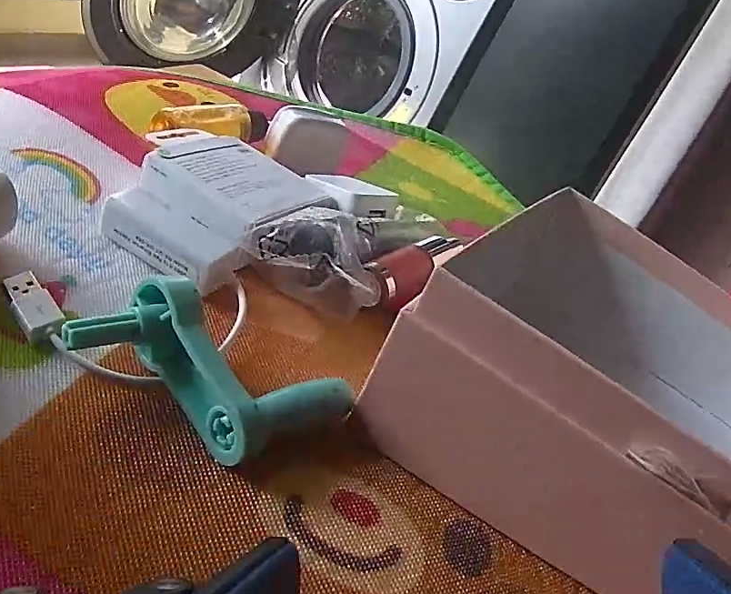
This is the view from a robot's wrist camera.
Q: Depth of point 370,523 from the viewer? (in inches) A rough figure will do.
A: Around 8 inches
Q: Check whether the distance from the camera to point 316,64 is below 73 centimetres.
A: No
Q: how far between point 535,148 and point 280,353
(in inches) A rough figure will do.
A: Around 44 inches
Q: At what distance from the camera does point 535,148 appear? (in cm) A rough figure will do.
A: Around 127 centimetres
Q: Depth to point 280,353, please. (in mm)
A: Around 259 millimetres
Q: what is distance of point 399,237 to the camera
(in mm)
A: Around 322 millimetres
